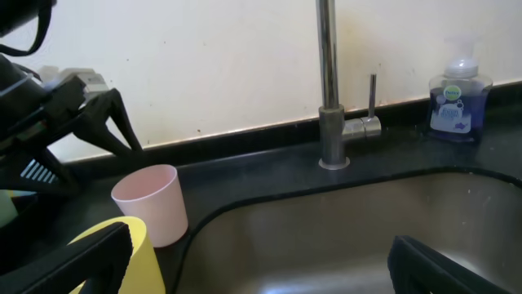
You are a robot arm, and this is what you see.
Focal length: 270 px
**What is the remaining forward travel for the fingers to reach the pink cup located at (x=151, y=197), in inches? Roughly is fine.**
The pink cup located at (x=151, y=197): 6 inches.

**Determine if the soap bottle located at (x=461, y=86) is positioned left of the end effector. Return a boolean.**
false

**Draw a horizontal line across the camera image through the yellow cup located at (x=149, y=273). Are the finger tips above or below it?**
In the camera image, the finger tips are above the yellow cup located at (x=149, y=273).

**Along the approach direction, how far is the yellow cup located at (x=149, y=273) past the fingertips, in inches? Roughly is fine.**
The yellow cup located at (x=149, y=273) is 3 inches ahead.

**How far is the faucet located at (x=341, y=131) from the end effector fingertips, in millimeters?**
The fingertips are 319 millimeters from the faucet located at (x=341, y=131).

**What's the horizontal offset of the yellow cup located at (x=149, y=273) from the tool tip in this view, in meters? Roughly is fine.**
It comes to 0.10 meters left.

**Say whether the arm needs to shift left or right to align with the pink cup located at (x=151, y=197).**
For the pink cup located at (x=151, y=197), it's left.

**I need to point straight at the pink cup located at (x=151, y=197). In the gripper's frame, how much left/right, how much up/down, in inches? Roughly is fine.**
Aligning the claw with the pink cup located at (x=151, y=197) in the tool frame takes 5 inches left and 4 inches down.

